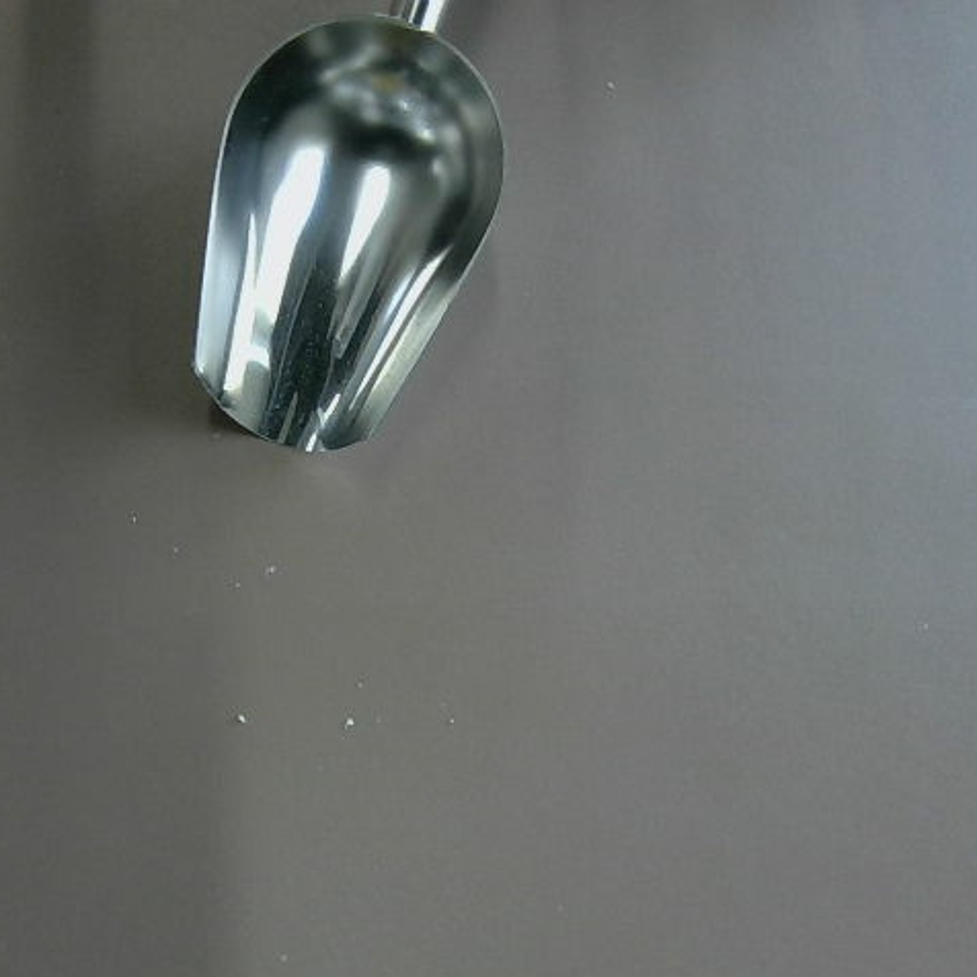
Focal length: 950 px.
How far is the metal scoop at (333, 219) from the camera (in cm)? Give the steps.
Actual size ≈ 9.4 cm
Endpoints: (210, 202), (482, 241)
Size in pixels = √((482 − 210)² + (241 − 202)²) = 275 px
Depth = focal length × actual size / size in pixels = 950 × 9.4 / 275 = 32.5 cm
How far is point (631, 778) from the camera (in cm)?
34.9
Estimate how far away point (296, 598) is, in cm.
34.8
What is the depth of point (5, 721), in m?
0.342
